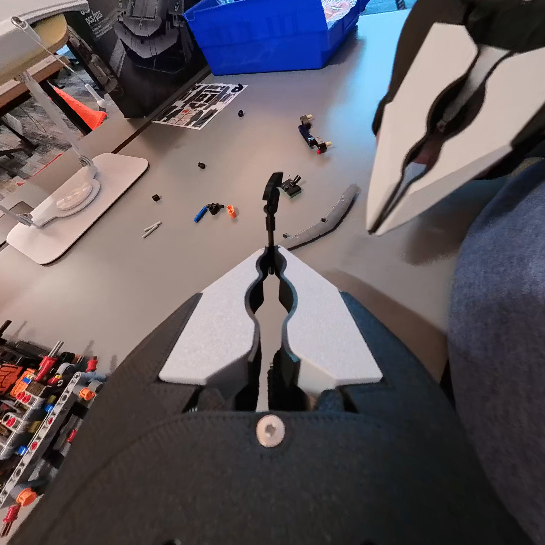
Is the distance from the camera to the spot at pixel (253, 22) smaller than the distance from the camera to the spot at pixel (333, 343)?
no
The spot at pixel (463, 44) is how far from the camera? (in cm)
10.8 centimetres
Along the viewing direction, how far away is the spot at pixel (70, 452)? (in cm)
4.9 centimetres
Which object lies further away from the lens, the spot at pixel (14, 321) or the spot at pixel (475, 460)?
the spot at pixel (14, 321)
